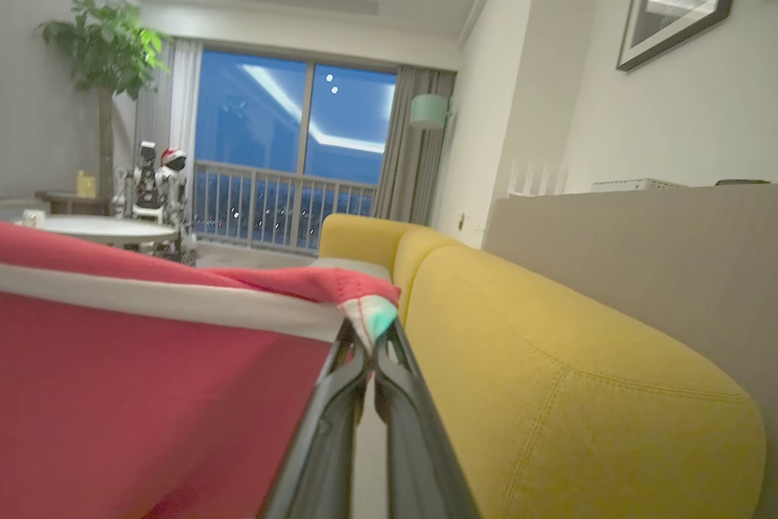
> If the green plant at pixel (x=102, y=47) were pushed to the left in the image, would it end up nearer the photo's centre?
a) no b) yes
a)
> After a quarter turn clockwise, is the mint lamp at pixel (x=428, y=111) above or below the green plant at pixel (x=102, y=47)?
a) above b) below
b)
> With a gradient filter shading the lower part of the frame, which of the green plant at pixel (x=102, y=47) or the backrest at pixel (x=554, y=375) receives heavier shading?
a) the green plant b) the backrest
b)
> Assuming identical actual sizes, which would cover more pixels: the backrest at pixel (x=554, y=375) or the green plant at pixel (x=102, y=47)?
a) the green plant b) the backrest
b)
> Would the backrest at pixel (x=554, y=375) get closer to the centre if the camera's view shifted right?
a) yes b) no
a)
